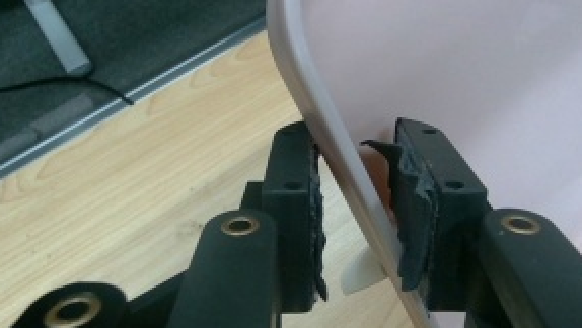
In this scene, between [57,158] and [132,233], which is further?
[57,158]

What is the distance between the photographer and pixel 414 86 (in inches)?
5.84

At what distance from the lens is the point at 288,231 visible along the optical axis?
0.279ft

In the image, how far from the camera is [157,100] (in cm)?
37.1

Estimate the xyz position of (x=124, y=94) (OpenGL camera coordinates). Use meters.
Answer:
(-0.449, 0.190, -1.239)

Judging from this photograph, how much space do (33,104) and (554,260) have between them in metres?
1.398

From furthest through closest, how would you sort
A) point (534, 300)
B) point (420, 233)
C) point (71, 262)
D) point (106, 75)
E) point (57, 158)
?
1. point (106, 75)
2. point (57, 158)
3. point (71, 262)
4. point (420, 233)
5. point (534, 300)

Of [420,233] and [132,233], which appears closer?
[420,233]

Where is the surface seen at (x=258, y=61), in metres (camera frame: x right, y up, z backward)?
(-0.027, 0.088, -0.386)

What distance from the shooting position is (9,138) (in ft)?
3.901

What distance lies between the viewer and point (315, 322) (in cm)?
26.6

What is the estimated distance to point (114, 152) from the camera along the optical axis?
0.347 m

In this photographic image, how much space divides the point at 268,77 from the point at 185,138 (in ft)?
0.283

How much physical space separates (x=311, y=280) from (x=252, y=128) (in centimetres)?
26.9

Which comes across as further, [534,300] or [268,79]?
[268,79]

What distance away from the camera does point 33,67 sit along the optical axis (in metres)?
1.312

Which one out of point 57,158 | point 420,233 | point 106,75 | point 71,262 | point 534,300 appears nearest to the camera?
point 534,300

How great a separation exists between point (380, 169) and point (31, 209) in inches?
11.58

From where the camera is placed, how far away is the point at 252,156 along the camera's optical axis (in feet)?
1.096

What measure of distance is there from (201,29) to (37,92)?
48.3cm

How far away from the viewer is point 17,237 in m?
0.315

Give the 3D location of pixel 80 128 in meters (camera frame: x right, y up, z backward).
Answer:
(-0.544, 0.092, -1.189)

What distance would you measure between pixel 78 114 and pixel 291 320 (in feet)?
3.682
